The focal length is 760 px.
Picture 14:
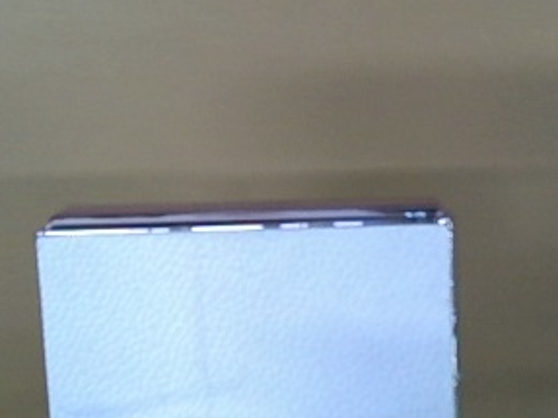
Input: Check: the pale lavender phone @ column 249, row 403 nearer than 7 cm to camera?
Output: Nope
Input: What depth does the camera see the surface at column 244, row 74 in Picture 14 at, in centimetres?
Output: 23.0 cm
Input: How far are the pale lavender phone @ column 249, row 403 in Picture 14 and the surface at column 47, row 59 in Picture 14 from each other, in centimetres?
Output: 14.3 cm
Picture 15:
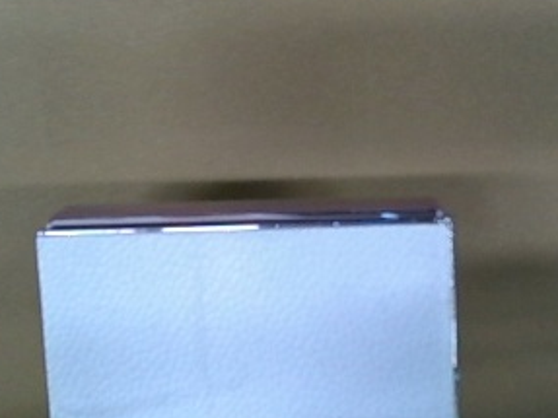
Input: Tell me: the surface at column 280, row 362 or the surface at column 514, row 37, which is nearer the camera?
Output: The surface at column 280, row 362
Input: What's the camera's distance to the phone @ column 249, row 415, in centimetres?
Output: 13.3 cm
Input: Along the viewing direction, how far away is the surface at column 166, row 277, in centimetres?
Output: 13.1 cm
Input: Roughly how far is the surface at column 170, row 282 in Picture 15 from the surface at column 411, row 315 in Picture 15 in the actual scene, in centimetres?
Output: 4.2 cm
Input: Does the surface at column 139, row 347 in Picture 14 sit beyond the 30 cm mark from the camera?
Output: Nope
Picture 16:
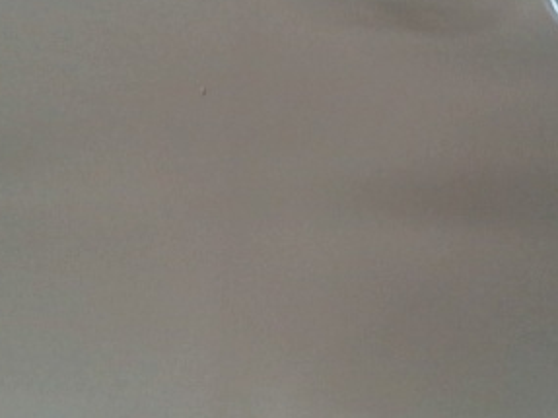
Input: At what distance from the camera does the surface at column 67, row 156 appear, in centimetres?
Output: 51.9 cm
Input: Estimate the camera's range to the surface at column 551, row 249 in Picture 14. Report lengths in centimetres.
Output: 23.9 cm
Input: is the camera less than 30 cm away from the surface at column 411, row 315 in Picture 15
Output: Yep
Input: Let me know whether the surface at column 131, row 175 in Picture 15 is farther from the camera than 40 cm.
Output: Nope
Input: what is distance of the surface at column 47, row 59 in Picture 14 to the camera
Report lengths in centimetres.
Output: 23.2 cm
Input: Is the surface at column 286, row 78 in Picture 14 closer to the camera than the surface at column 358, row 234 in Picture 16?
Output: Yep
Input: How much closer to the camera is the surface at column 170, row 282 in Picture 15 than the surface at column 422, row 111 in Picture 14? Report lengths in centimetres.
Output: 9.9 cm
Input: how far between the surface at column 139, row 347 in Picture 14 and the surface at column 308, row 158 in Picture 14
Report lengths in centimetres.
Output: 11.5 cm
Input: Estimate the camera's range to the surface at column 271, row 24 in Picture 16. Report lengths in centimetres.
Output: 47.5 cm
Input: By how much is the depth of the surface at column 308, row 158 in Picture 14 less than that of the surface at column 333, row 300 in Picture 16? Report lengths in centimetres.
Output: 32.4 cm
